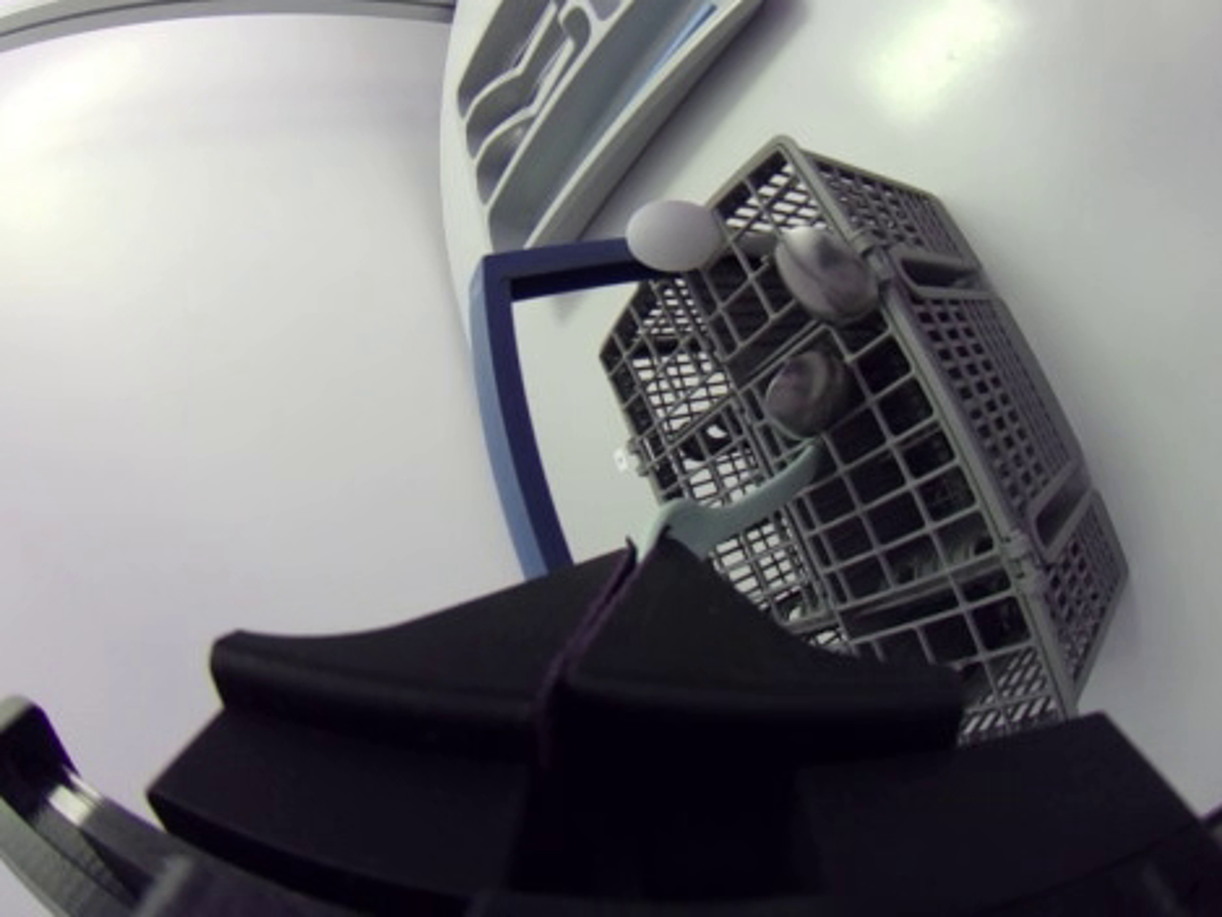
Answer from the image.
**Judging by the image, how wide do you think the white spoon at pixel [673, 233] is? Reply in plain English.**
The breadth of the white spoon at pixel [673, 233] is about 2.6 cm.

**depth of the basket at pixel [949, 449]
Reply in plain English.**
The camera is separated from the basket at pixel [949, 449] by 16.0 cm.

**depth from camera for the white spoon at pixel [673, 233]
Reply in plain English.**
Along the camera's viewing axis, the white spoon at pixel [673, 233] is 20.8 cm out.

